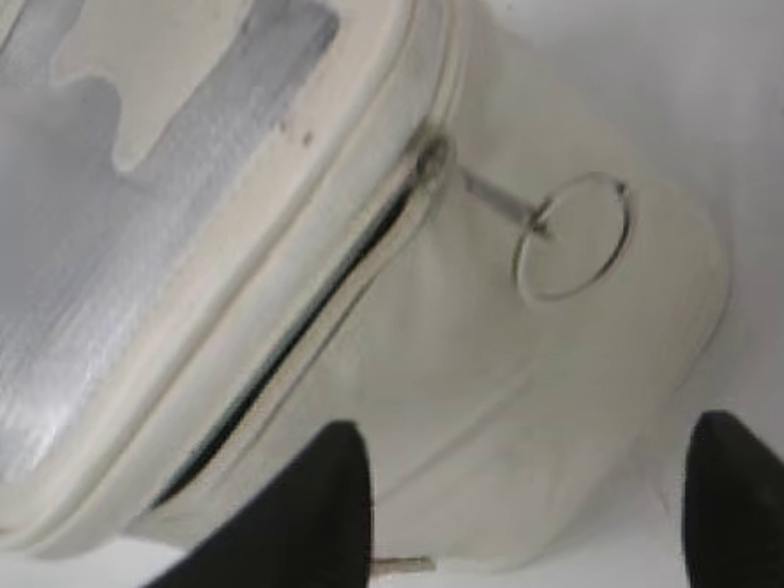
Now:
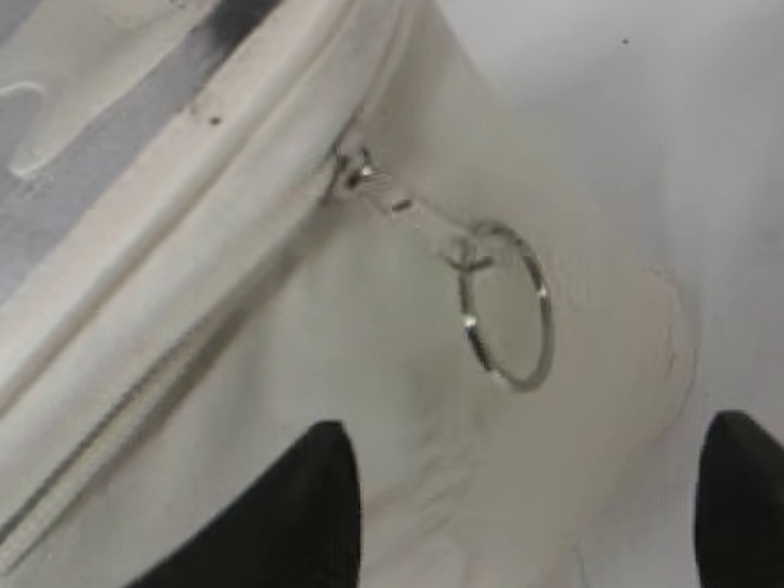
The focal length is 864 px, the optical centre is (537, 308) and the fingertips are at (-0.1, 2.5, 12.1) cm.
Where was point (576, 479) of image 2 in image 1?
[638, 390]
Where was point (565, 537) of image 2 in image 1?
[628, 435]
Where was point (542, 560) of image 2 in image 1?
[612, 458]
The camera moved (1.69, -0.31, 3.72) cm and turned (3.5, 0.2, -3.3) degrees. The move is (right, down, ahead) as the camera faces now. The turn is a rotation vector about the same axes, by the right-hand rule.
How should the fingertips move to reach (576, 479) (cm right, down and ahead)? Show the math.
Same point in image 1: (638, 390)
Lens distortion: small
Corrected for the turn = (638, 390) rotated by (-3.5, -0.2, 3.3) degrees = (629, 449)
Shift in x = 629 − 576 = 53 px
Pixels from centre = 629 − 537 = 92 px
Depth = (focal length × move right − pixels from centre × move ahead) ÷ shift = (864 × 1.69 − 92 × 3.72) ÷ 53 = (1460.16 − 342.24) ÷ 53 = 1117.92 ÷ 53 = 21.1 cm
Right of the camera = (x − centre x) × depth ÷ focal length = (576 − 537) × 21.1 ÷ 864 = 1.0 cm
Down from the camera = (y − centre y) × depth ÷ focal length = (479 − 308) × 21.1 ÷ 864 = 4.2 cm
From the fingertips = (right, down, depth) − fingertips = (1.0, 4.2, 21.1) − (-0.1, 2.5, 12.1) = (1.1, 1.7, 9.0) cm
Between the fingers? no
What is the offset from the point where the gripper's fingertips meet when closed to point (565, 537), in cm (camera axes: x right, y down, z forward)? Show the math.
Same point in image 1: (628, 435)
Lens distortion: small
Corrected for the turn = (628, 435) rotated by (-3.5, -0.2, 3.3) degrees = (617, 494)
Shift in x = 617 − 565 = 52 px
Pixels from centre = 617 − 537 = 80 px
Depth = (focal length × move right − pixels from centre × move ahead) ÷ shift = (864 × 1.69 − 80 × 3.72) ÷ 52 = (1460.16 − 297.6) ÷ 52 = 1162.56 ÷ 52 = 22.4 cm
Right of the camera = (x − centre x) × depth ÷ focal length = (565 − 537) × 22.4 ÷ 864 = 0.7 cm
Down from the camera = (y − centre y) × depth ÷ focal length = (537 − 308) × 22.4 ÷ 864 = 5.9 cm
From the fingertips = (right, down, depth) − fingertips = (0.7, 5.9, 22.4) − (-0.1, 2.5, 12.1) = (0.8, 3.4, 10.3) cm
Between the fingers? no
